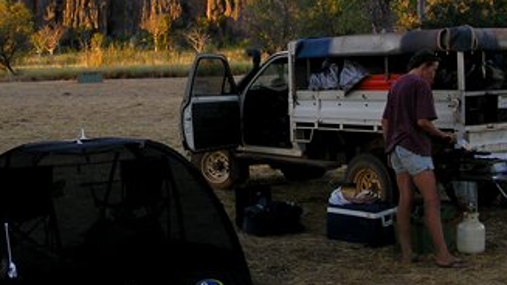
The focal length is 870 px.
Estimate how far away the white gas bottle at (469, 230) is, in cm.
791.0
